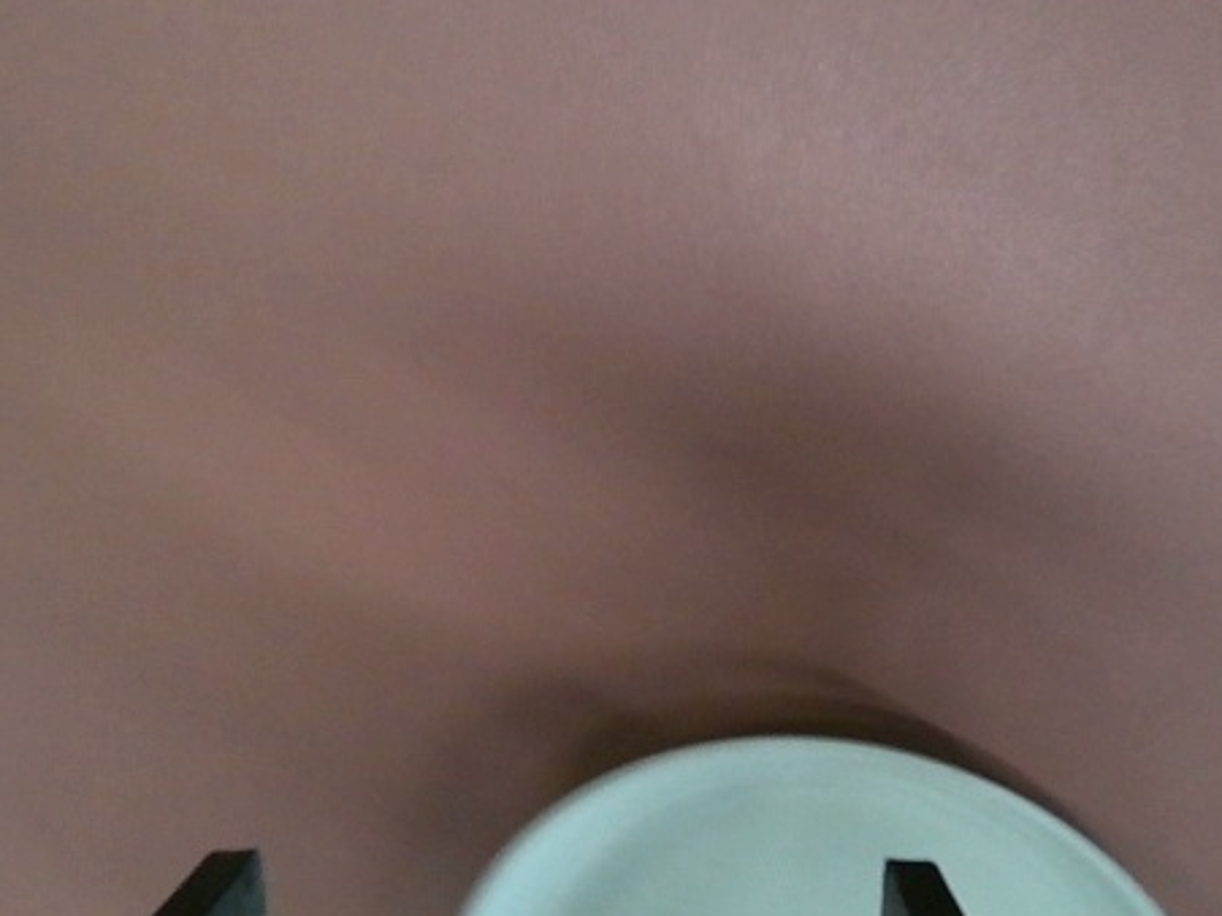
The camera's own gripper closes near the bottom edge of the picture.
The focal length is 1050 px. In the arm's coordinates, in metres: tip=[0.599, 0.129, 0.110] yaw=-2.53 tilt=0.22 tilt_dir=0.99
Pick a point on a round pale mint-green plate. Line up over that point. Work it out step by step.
Round pale mint-green plate: pixel (727, 857)
Where the gripper would land: (694, 642)
Gap right in the picture ≈ 0.010 m
Gap up in the picture ≈ -0.057 m
Picture right, in the arm's axes = (cos(yaw), sin(yaw)) = (cos(-2.53), sin(-2.53)) = (-0.819, -0.574)
Picture up, in the arm's axes = (-sin(yaw), cos(yaw)) = (0.574, -0.819)
Move = gap right × picture right + gap up × picture up = 0.010 × (-0.819, -0.574) + (-0.057) × (0.574, -0.819) = (-0.041, 0.041) m
Target = tip + move = (0.599, 0.129) + (-0.041, 0.041) = (0.558, 0.170) m
Length of the move = √((-0.041)² + 0.041²) = 0.058 m
Lined up to begin with (within 0.02 m)? 0.058 ≥ 0.02, so no
